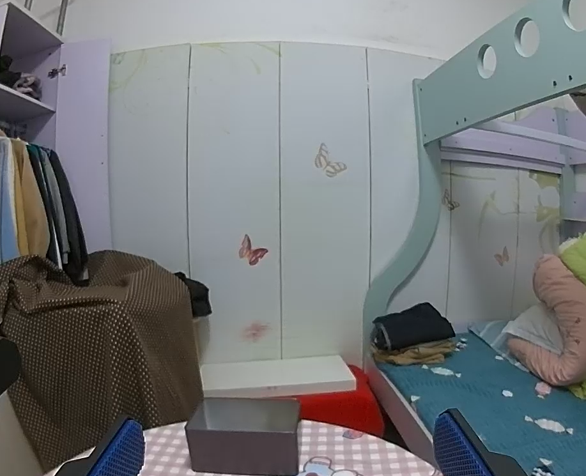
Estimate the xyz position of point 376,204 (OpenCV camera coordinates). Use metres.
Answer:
(0.378, -0.159, 1.786)

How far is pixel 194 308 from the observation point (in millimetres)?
1542

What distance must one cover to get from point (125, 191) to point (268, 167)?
0.65 m

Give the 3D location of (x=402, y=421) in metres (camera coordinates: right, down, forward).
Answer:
(0.396, 0.634, 1.251)

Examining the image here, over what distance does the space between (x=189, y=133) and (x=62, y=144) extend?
58.3 cm

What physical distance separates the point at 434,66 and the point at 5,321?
2.08m

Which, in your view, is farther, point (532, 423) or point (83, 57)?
point (83, 57)

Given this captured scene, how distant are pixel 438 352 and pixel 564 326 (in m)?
0.55

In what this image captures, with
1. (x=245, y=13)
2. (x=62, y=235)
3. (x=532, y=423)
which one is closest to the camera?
(x=532, y=423)

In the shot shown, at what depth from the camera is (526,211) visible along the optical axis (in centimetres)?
184.9

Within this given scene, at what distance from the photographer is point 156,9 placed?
1.66m

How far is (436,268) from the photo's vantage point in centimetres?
182.0

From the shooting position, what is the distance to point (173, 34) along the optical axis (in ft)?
5.49

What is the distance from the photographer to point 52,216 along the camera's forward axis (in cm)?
131.4

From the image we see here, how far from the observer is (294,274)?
5.793 feet

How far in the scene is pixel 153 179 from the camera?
1.68 meters

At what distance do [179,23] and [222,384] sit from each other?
168.4 centimetres

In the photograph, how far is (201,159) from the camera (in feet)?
5.59

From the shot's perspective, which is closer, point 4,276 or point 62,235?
point 4,276

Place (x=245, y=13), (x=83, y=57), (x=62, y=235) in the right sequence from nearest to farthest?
1. (x=62, y=235)
2. (x=83, y=57)
3. (x=245, y=13)

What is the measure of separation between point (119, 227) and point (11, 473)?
114.3 centimetres

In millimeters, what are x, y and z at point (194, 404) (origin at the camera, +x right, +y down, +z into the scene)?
(-346, 570, 1257)

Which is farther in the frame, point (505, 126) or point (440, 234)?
point (440, 234)
